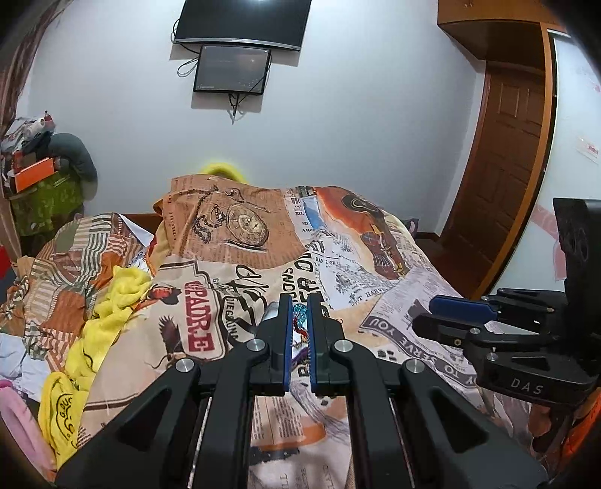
closer: pixel (169, 265) or pixel (361, 56)	Pixel (169, 265).
pixel (363, 340) to pixel (370, 161) dist	1488 millimetres.
pixel (215, 350) distance from pixel (183, 173)	1269 millimetres.
camera range to pixel (247, 127)	1206 millimetres.
depth of pixel (370, 161)	1531 millimetres.
range to pixel (215, 350)	271 millimetres.
camera-to-pixel (363, 340) distance	289 millimetres.
